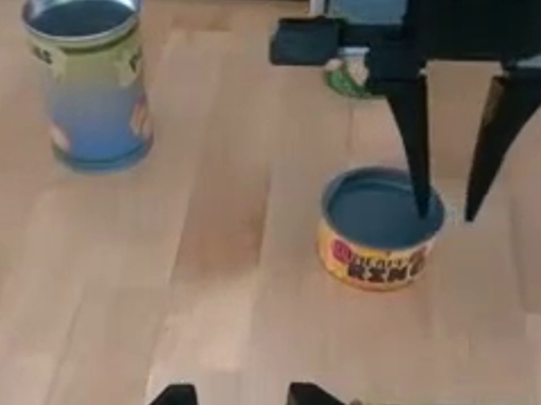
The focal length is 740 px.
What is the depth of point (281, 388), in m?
0.36
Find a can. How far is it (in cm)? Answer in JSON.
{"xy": [80, 14], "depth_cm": 42.9}
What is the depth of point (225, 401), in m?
0.36
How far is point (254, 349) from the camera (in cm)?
37.7
